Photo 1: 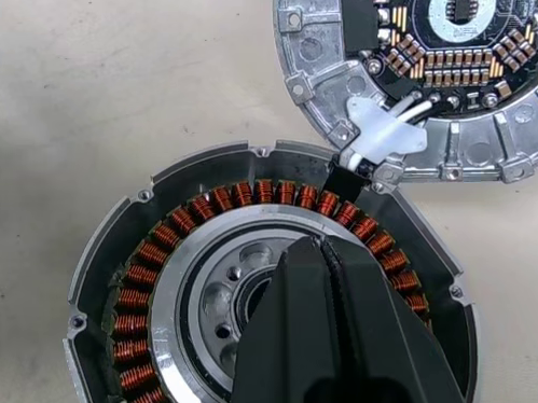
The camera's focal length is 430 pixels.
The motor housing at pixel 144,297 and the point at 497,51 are 107 mm apart.
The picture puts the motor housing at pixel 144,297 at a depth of 102 mm.
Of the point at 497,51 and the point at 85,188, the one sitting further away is the point at 85,188.
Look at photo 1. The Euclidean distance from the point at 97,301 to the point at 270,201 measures 51 mm.
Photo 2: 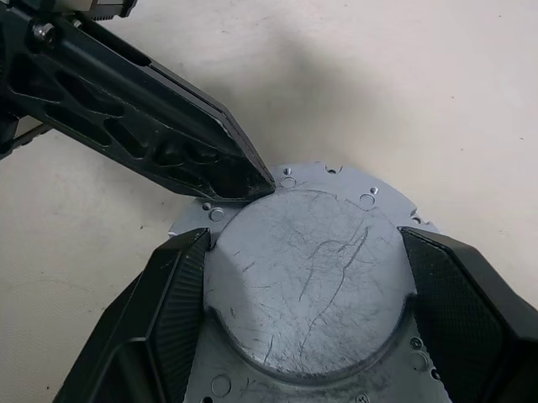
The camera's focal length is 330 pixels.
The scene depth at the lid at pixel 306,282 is 89 mm.
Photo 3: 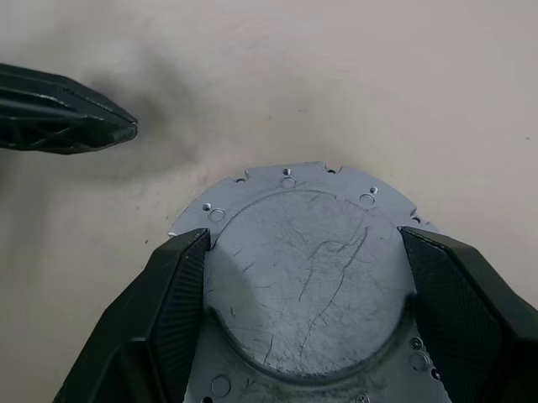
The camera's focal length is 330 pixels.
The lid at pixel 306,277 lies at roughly 90 mm from the camera.
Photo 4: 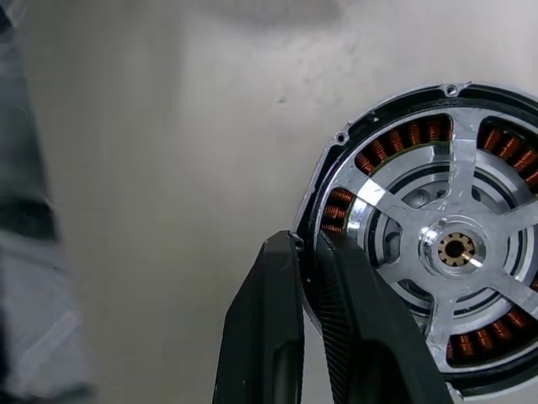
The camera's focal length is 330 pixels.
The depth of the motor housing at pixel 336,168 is 98 mm.
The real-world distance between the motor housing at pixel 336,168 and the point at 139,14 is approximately 118 mm.
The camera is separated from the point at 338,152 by 101 mm.
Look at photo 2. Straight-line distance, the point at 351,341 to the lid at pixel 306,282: 18 mm.
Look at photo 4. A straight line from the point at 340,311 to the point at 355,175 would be 44 mm long.
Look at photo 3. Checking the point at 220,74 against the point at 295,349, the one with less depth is the point at 295,349.
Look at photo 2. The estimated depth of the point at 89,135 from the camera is 88 mm.
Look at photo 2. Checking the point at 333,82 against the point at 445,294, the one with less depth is the point at 445,294.
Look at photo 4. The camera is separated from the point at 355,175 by 96 mm.
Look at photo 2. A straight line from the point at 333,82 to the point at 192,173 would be 117 mm long.
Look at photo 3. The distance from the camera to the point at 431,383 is 78 mm.
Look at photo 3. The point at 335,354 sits 79 mm from the camera.
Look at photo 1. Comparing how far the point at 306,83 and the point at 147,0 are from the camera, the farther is the point at 147,0.
